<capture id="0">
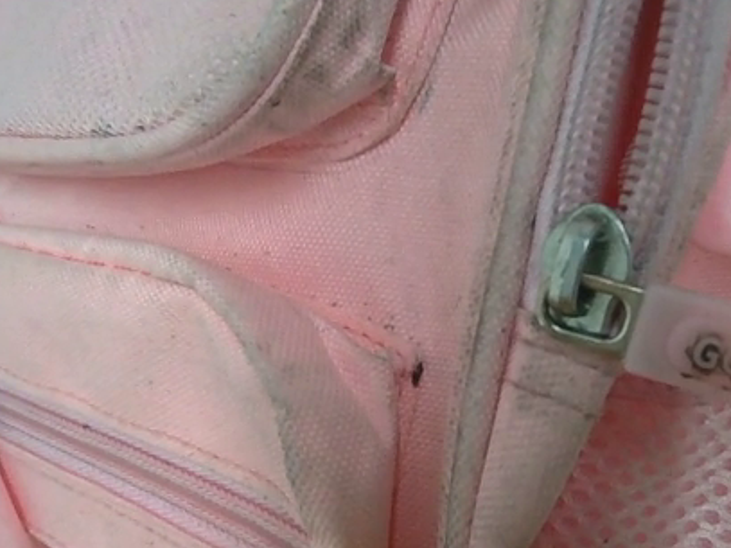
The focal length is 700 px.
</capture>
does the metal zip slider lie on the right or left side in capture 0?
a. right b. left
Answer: a
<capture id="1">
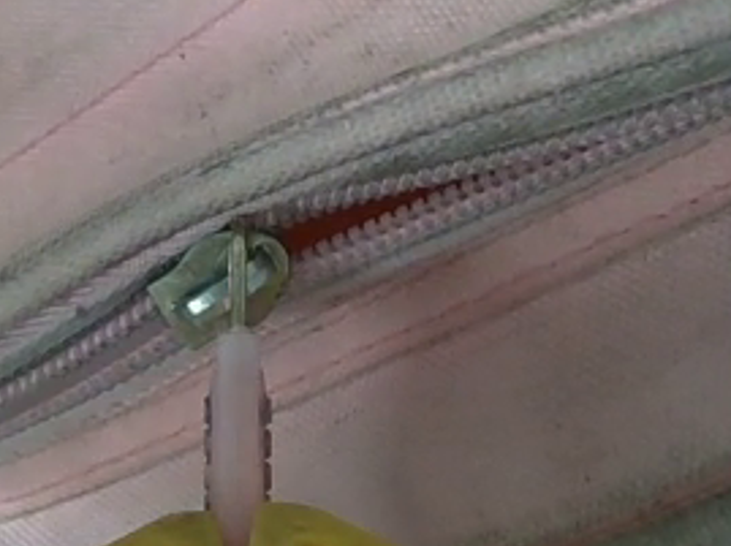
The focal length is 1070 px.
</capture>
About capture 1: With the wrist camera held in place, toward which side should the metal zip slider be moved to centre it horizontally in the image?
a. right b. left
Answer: a
